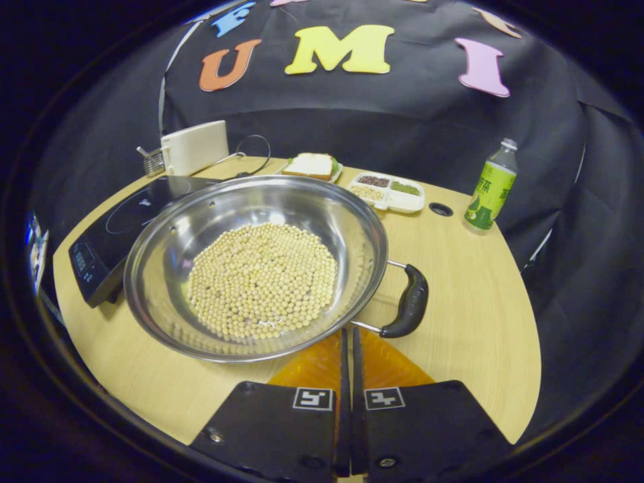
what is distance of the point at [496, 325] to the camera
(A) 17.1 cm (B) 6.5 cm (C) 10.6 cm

A

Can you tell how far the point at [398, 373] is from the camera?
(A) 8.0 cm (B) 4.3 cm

A

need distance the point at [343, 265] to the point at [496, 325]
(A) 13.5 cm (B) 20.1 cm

B

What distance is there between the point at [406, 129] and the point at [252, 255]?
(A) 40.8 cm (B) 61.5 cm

B

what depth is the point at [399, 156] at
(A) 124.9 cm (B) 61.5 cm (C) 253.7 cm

B

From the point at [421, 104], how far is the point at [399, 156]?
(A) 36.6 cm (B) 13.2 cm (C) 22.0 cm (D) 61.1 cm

C

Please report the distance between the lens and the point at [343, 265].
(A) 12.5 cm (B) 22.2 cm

B

